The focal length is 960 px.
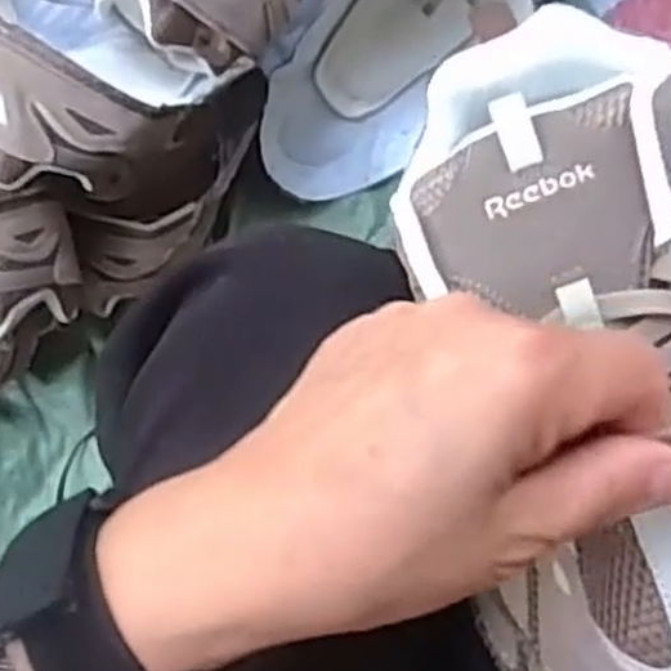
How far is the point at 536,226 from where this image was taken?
30.0 centimetres

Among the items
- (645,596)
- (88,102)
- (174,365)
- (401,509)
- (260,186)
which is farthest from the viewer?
(260,186)

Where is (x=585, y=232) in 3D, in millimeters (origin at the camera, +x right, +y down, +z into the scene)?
(77, -31, 298)

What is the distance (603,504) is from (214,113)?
562 millimetres

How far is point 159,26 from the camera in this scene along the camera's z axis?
0.598m

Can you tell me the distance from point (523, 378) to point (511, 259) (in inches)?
3.99

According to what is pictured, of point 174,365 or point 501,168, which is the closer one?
point 501,168

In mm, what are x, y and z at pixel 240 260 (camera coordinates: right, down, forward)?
(-34, -26, 346)

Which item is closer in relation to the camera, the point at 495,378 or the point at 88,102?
the point at 495,378

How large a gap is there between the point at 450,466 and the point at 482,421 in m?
0.012

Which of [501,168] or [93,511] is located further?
[501,168]

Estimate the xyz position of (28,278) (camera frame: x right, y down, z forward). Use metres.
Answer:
(-0.205, -0.037, 0.640)

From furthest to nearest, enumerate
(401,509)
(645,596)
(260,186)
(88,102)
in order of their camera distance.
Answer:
(260,186)
(88,102)
(645,596)
(401,509)

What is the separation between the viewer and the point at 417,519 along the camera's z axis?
0.674 feet

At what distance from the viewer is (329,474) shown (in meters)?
0.208

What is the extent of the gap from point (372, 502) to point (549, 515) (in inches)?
1.90

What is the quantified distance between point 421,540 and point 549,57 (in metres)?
0.211

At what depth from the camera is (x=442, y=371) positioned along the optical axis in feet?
0.697

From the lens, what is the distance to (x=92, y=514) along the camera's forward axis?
22.2 centimetres

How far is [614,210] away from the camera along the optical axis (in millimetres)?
298

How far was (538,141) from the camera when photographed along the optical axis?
0.302m

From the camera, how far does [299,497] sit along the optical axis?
8.14 inches

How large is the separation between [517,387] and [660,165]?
0.119 m
